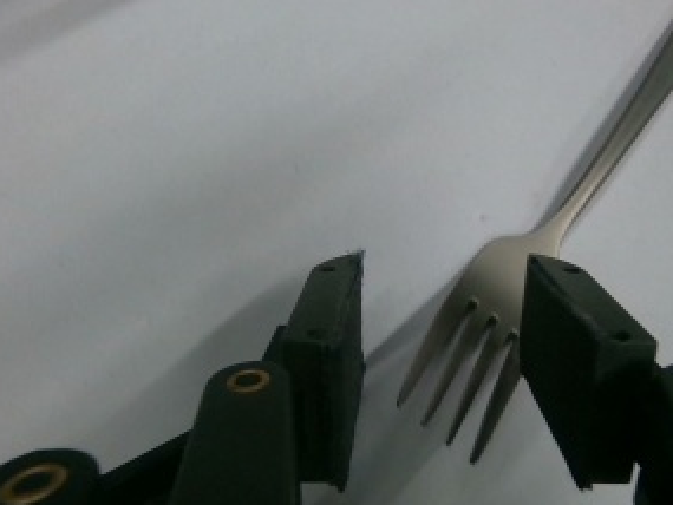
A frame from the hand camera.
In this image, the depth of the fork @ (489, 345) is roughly 107mm.
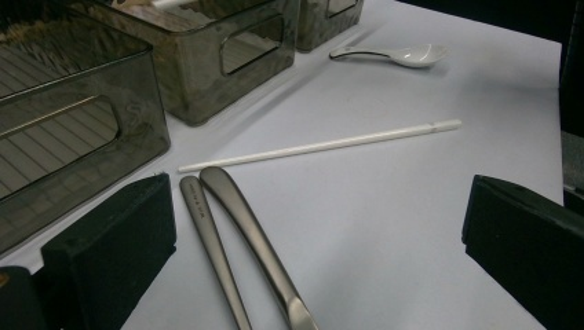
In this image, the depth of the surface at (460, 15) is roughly 510mm.
